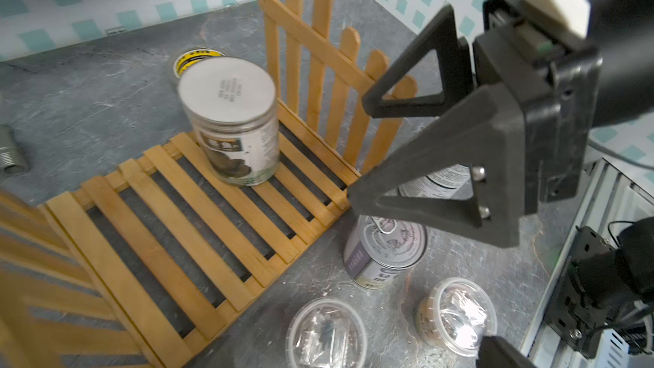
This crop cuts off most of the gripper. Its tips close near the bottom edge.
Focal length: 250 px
what depth is the white-lidded jar at 227,91 at
I need it in centimetres.
Answer: 23.6
What two moves in the plane normal to the approach direction would put the TCP in line with the white-lidded jar at 227,91, in centimetres?
Answer: 11.7 left; 7.4 up
